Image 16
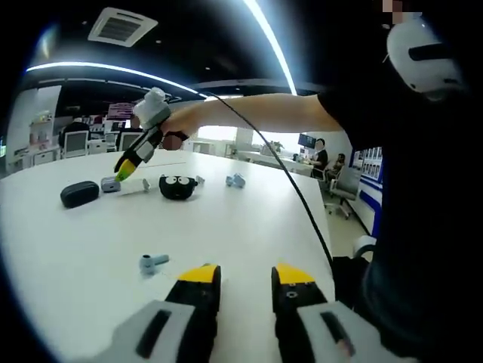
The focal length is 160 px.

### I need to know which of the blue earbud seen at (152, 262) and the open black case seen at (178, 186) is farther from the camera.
the open black case

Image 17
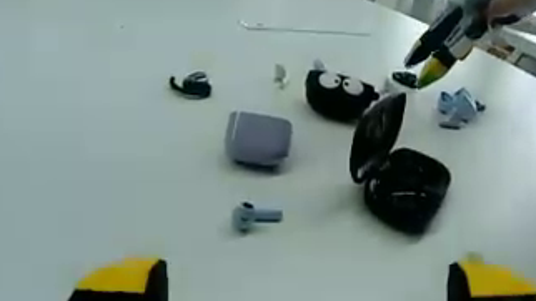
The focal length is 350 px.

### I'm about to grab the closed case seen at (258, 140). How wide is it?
around 48 mm

